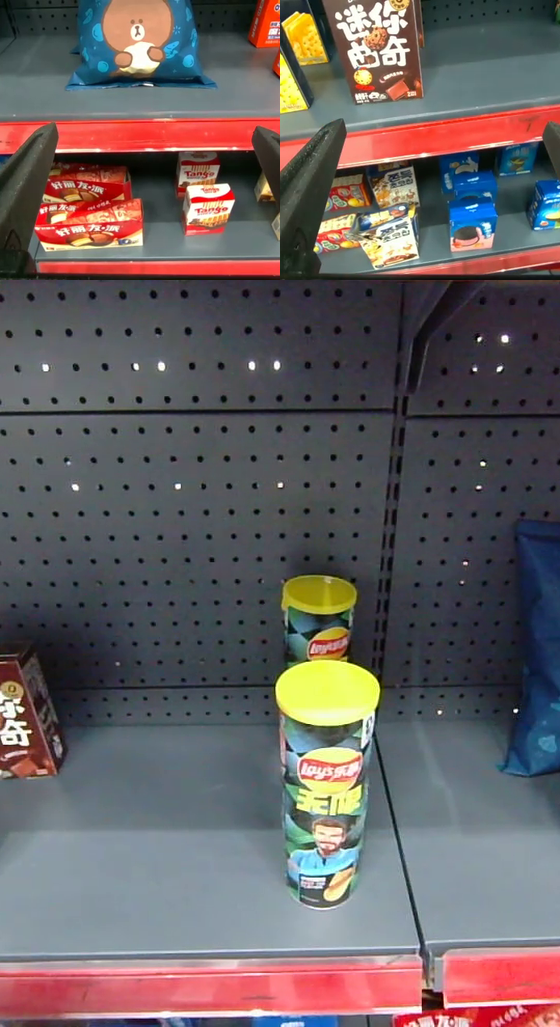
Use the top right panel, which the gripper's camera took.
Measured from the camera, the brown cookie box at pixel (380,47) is 276 millimeters away.
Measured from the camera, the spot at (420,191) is 702 millimeters away.
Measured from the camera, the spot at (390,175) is 565 millimeters away.
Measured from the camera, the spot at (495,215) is 500 millimeters away.
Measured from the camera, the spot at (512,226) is 611 millimeters away.
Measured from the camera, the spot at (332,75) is 392 millimeters away.
